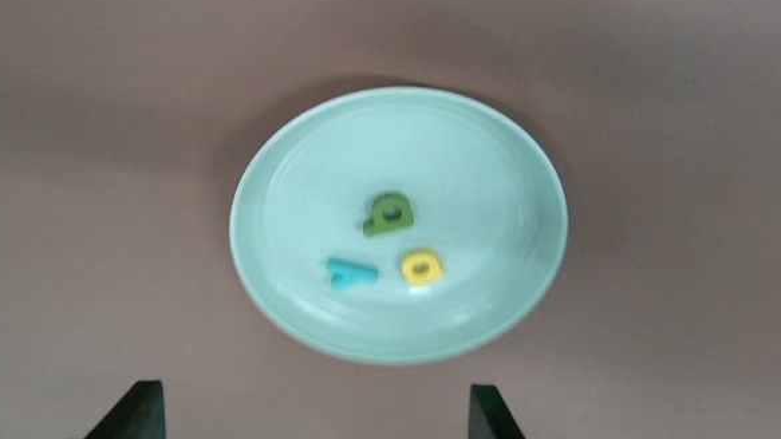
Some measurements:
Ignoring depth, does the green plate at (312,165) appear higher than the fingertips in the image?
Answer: yes
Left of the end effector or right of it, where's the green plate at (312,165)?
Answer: left
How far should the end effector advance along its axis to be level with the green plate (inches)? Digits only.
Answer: 5.7
